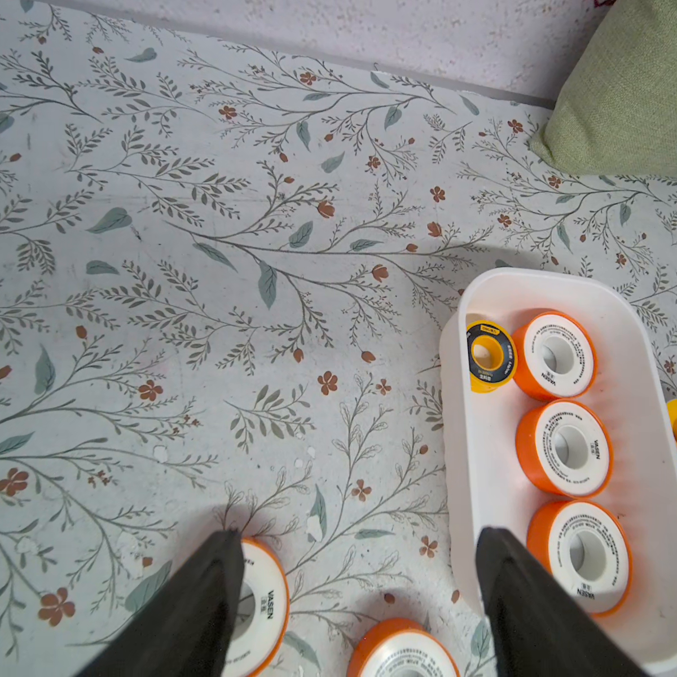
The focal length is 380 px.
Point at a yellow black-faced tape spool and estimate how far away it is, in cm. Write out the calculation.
Location: (492, 354)
Edges: (488, 322), (495, 388)
Size in pixels = √((495 − 488)² + (388 − 322)²) = 66 px
True size ≈ 5.3 cm
Depth = focal length × true size / size in pixels = 380 × 5.3 / 66 = 30.5 cm
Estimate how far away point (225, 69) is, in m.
0.361
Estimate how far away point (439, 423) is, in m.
0.307
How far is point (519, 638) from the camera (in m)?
0.076
